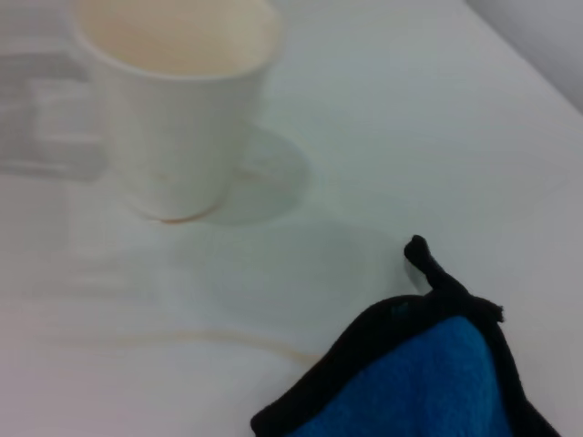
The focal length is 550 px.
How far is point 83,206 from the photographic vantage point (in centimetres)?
21.6

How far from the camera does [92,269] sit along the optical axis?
0.199m

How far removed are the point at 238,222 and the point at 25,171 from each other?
87mm

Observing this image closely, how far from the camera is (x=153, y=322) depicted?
190 mm

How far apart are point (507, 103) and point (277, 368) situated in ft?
0.694

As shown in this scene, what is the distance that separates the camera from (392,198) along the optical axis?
0.248 metres

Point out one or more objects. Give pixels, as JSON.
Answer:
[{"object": "brown water stains", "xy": [229, 340]}, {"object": "blue rag", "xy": [428, 383]}, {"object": "cup", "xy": [174, 101]}]

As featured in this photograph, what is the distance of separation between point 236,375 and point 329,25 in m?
0.228

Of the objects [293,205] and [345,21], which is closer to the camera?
[293,205]

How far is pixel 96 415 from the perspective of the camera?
16.8 centimetres

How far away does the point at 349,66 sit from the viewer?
0.309 meters

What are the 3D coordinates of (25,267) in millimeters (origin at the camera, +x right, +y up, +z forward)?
(-96, -17, 195)

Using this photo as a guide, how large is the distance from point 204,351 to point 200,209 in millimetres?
60

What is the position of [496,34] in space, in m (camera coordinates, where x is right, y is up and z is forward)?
(0.129, 0.120, 0.361)

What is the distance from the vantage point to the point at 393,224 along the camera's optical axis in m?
0.238

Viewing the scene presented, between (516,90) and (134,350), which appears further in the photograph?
(516,90)

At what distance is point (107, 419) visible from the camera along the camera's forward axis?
167 millimetres
